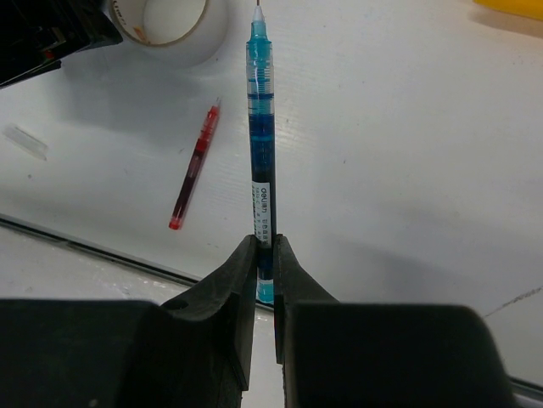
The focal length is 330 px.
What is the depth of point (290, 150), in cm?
28.7
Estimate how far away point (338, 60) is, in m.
0.275
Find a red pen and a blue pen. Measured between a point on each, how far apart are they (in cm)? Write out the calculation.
Red pen: at (209, 125), depth ≈ 29.0 cm
Blue pen: at (259, 46), depth ≈ 11.1 cm
Offset in the image plane ≈ 5.5 cm
Depth offset = 29.0 - 11.1 = 17.9 cm
Straight-line distance = sqrt(offset in the image plane^2 + depth offset^2) = sqrt(5.5^2 + 17.9^2) = 18.7 cm
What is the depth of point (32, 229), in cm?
33.0
